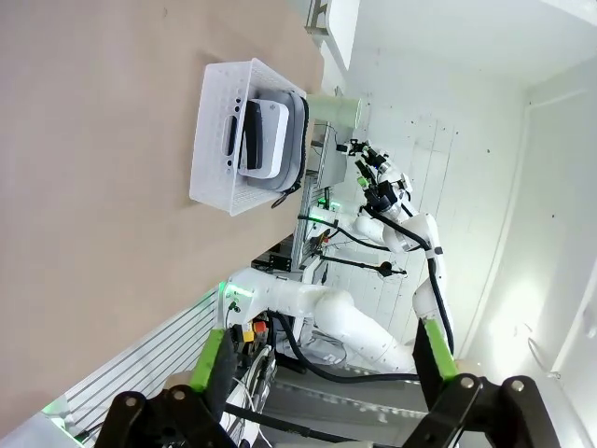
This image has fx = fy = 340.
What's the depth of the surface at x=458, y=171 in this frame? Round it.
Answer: About 318 centimeters
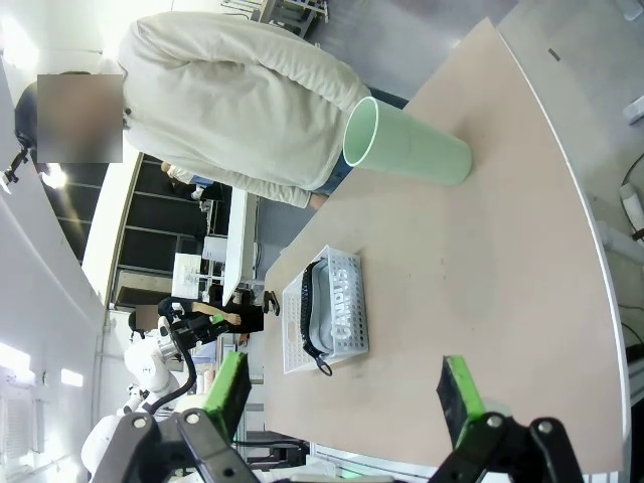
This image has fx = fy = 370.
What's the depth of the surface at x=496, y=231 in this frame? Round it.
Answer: About 38 centimeters
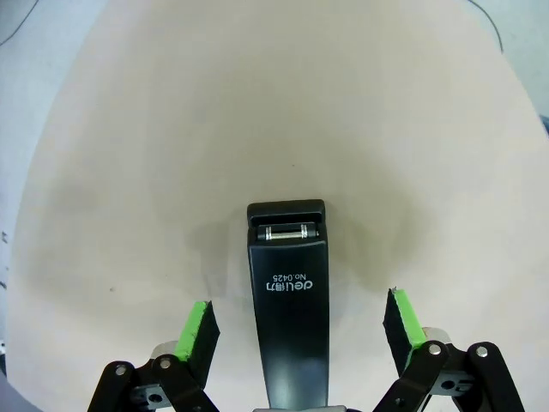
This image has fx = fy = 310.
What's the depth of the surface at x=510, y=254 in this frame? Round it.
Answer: About 15 centimeters
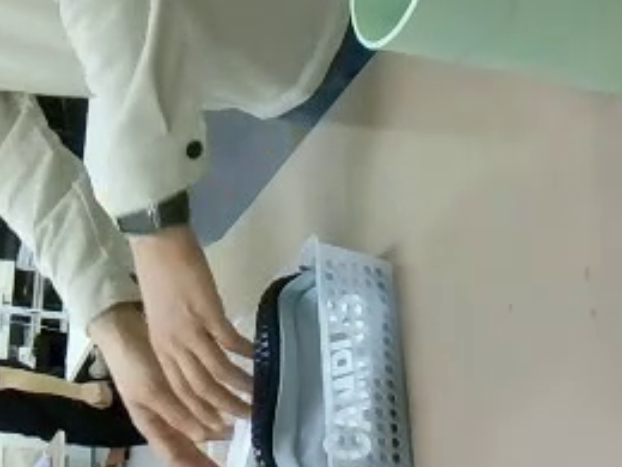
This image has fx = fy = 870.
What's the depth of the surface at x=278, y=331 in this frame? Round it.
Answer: About 64 centimeters
